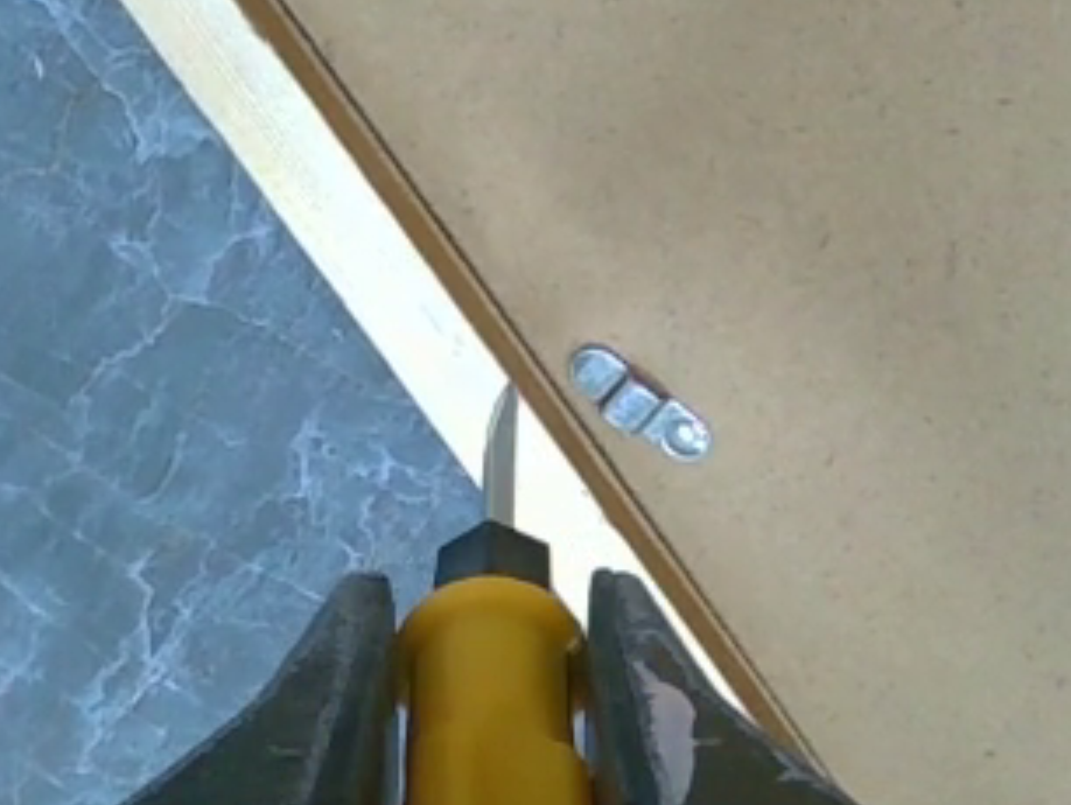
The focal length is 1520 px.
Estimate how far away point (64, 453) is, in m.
0.263
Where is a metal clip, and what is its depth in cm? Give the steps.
Pixel: (638, 407)
Edges: (571, 356), (702, 455)
Apparent size = sqrt((702 - 571)**2 + (455 - 356)**2) = 164 px
Real size ~ 2.4 cm
Depth = focal length * real size / apparent size = 1520 * 2.4 / 164 = 22.2 cm
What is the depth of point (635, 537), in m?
0.221
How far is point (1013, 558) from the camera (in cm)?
21.2
